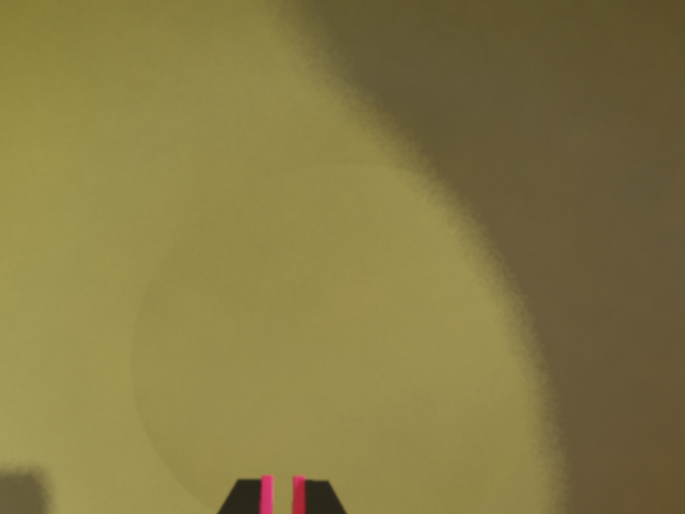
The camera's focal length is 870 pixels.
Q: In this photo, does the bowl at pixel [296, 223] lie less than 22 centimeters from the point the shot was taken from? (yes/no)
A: Yes.
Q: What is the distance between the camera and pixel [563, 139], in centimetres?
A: Approximately 14.3 centimeters.
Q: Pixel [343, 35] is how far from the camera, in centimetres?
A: Approximately 13.2 centimeters.
